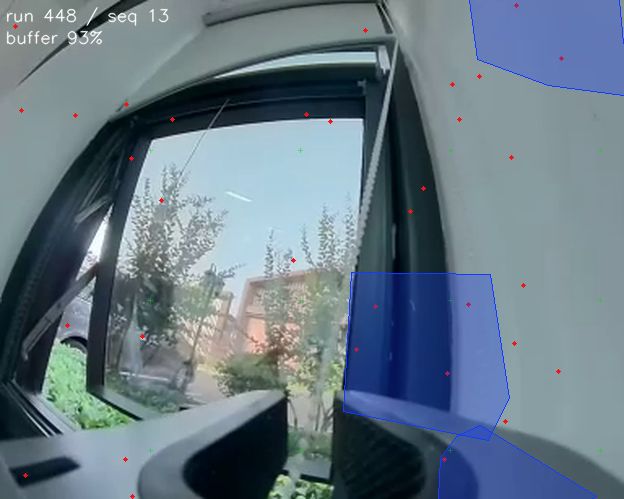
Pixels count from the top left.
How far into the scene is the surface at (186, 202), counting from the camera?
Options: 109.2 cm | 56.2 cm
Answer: 56.2 cm
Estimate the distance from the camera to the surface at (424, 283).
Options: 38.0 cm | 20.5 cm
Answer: 20.5 cm
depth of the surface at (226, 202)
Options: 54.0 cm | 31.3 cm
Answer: 54.0 cm
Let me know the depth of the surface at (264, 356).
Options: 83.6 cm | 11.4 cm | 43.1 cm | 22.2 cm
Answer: 43.1 cm
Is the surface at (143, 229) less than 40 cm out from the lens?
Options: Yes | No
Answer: No
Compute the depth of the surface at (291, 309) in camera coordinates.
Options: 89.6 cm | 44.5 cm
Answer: 44.5 cm
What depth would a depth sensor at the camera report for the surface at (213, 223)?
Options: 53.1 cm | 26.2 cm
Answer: 53.1 cm
